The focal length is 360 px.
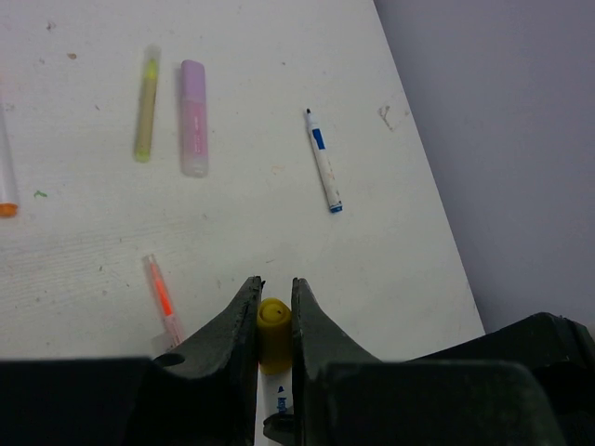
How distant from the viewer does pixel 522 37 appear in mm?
565

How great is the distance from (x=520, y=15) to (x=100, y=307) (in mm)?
693

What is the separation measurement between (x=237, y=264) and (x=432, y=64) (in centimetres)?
55.3

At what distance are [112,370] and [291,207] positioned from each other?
38.7 cm

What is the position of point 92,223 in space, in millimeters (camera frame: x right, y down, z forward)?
(-166, -2, 283)

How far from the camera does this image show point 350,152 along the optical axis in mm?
513

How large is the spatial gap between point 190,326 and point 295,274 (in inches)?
5.04

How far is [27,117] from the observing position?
0.272 meters

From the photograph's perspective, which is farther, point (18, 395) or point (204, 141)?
point (204, 141)

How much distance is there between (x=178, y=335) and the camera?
11.89 inches

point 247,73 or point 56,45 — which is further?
point 247,73

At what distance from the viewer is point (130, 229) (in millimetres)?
300

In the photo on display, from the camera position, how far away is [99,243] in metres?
0.283

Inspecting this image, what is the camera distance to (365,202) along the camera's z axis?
0.509 meters

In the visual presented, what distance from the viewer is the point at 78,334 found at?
0.853 feet

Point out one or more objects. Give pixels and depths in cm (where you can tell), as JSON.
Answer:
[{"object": "lilac highlighter", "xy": [192, 119], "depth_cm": 34.8}, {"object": "slim yellow-green pen", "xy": [146, 104], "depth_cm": 33.0}, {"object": "blue-and-white marker", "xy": [323, 160], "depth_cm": 45.7}, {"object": "clear red-orange pen", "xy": [161, 299]}]

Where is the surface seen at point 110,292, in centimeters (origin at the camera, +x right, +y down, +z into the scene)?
(-15.0, 5.2, 27.9)

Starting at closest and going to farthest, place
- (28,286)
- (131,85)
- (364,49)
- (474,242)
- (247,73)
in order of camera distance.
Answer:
(28,286)
(131,85)
(247,73)
(364,49)
(474,242)
